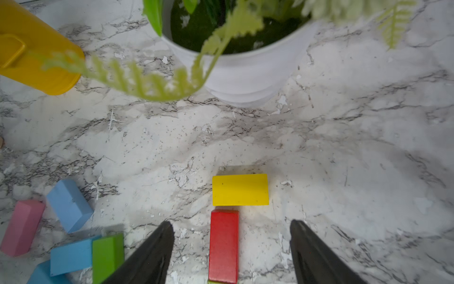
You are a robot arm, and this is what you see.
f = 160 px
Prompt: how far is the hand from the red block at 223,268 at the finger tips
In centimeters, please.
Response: 9.4 centimeters

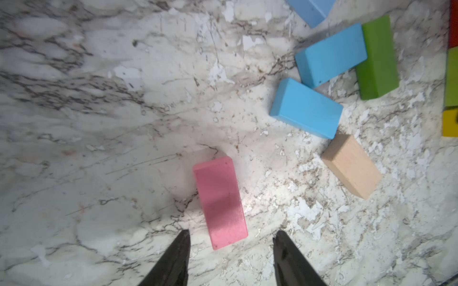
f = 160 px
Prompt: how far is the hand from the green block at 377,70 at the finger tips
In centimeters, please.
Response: 17.8 centimeters

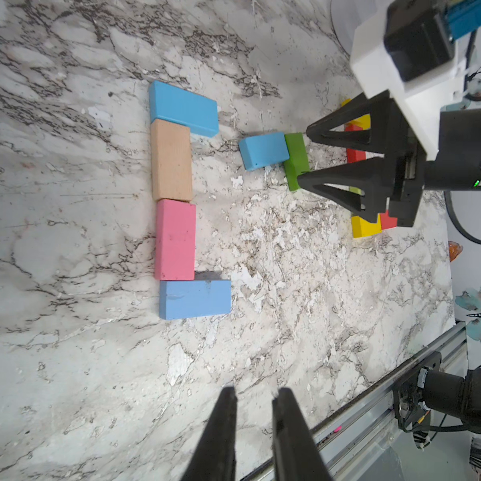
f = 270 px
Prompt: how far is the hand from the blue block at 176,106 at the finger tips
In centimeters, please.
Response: 21.8 centimeters

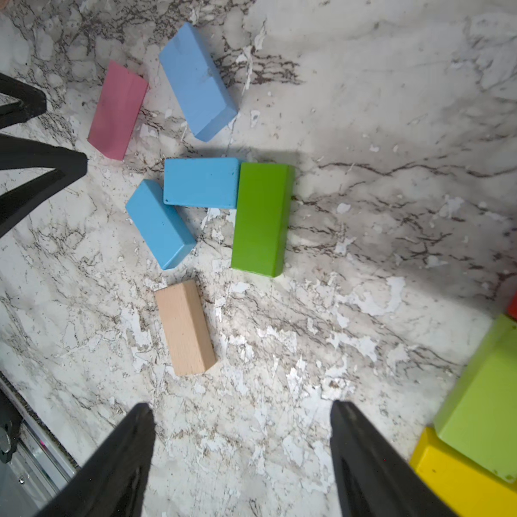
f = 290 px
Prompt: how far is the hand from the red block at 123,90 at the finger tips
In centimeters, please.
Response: 21.7 centimeters

